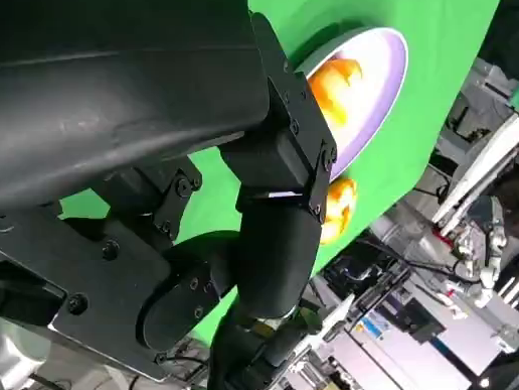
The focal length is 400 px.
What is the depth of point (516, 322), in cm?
428.0
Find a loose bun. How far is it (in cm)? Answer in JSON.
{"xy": [337, 211], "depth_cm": 55.8}
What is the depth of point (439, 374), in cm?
438.6
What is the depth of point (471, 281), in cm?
353.6
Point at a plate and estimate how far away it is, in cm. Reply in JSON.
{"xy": [383, 87], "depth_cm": 42.2}
